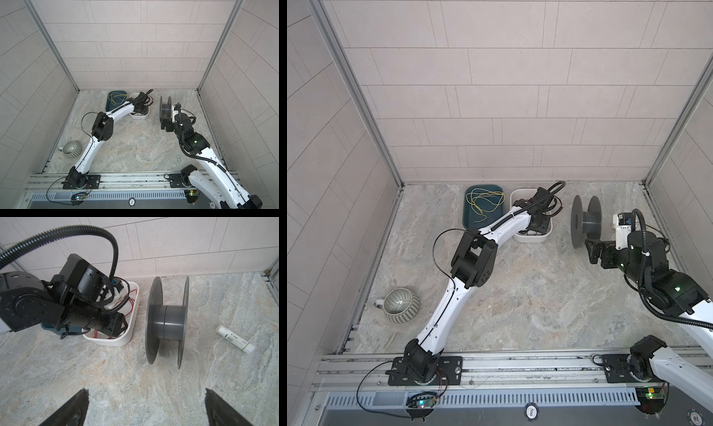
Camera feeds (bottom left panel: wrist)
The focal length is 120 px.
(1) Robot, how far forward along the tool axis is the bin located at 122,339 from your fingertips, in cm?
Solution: 24.8 cm
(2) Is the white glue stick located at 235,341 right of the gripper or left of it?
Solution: right
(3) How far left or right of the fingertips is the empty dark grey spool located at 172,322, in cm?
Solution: 6.2 cm to the right
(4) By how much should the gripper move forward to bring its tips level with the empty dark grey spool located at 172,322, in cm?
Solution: 17.2 cm
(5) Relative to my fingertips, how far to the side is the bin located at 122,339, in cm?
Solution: 6.8 cm to the left
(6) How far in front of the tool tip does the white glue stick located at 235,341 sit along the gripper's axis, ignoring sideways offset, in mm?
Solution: 211 mm
